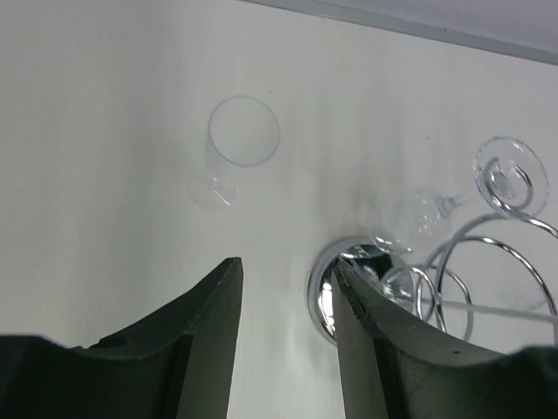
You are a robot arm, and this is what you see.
additional distance point (462, 100) beyond point (321, 340) (cm) = 12.0
additional distance point (105, 86) beyond point (527, 169) (cm) = 15.1
d(point (234, 404), point (105, 86)) (cm) = 40.4
